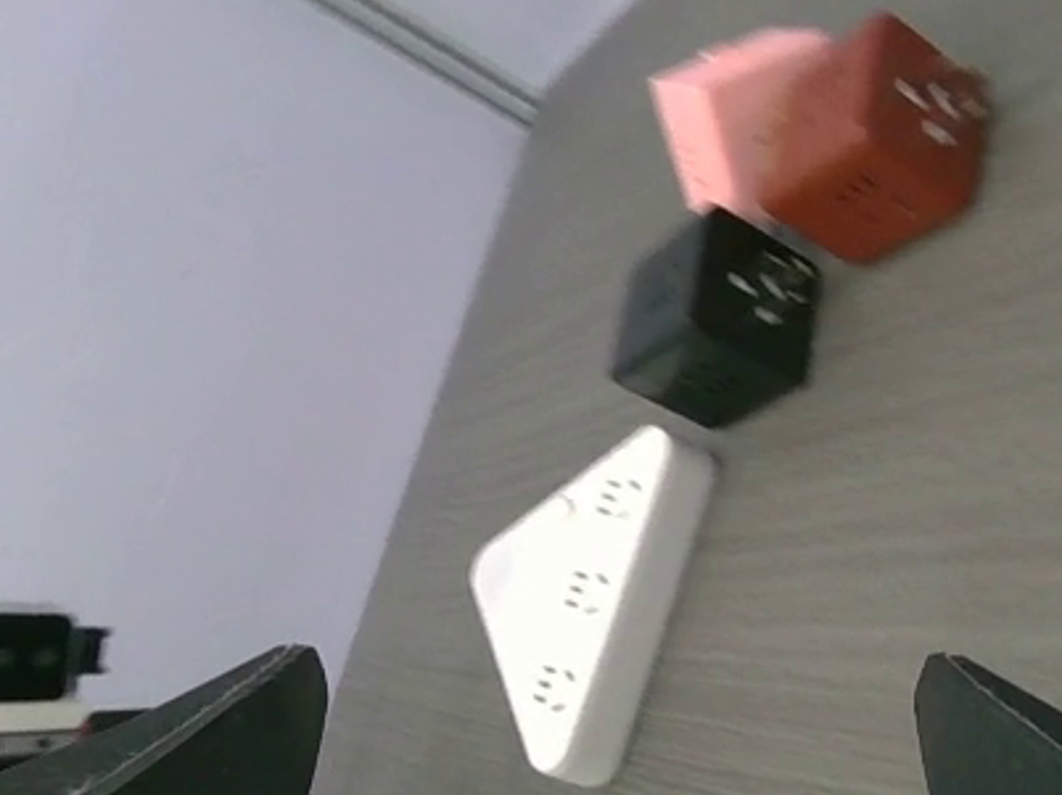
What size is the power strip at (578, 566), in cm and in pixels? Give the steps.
Real size: about 13.1 cm
Edge pixels: (522, 739), (618, 445)
Size in the image = sqrt((618 - 522)^2 + (739 - 445)^2) = 309 px
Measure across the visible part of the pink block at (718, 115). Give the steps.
Real size: about 7.2 cm
Edge pixels: (686, 204), (748, 38)
Size in the image = sqrt((748 - 686)^2 + (204 - 38)^2) = 177 px
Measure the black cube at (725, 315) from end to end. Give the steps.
Real size: about 8.0 cm
Edge pixels: (678, 414), (765, 233)
Size in the image = sqrt((765 - 678)^2 + (414 - 233)^2) = 201 px
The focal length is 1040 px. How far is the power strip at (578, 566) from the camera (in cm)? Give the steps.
Depth = focal length * real size / size in the image = 1040 * 13.1 / 309 = 44.1 cm
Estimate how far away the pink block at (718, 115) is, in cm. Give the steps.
Depth = focal length * real size / size in the image = 1040 * 7.2 / 177 = 42.3 cm
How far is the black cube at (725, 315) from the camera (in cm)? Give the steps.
Depth = focal length * real size / size in the image = 1040 * 8.0 / 201 = 41.4 cm
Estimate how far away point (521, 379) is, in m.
0.71
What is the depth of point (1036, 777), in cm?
10.5
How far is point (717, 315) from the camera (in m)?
0.39
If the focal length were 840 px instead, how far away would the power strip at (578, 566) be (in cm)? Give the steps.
Depth = focal length * real size / size in the image = 840 * 13.1 / 309 = 35.6 cm
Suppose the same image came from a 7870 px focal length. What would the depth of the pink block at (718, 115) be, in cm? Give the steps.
Depth = focal length * real size / size in the image = 7870 * 7.2 / 177 = 320.1 cm
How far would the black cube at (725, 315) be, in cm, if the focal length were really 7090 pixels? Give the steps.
Depth = focal length * real size / size in the image = 7090 * 8.0 / 201 = 282.2 cm
